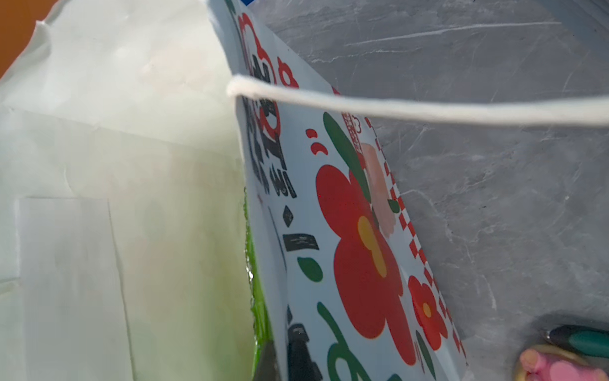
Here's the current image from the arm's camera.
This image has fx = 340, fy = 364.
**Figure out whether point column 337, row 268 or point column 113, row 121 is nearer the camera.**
point column 337, row 268

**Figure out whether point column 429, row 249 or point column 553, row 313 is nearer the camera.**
point column 553, row 313

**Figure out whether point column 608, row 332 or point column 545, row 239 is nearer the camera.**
point column 608, row 332

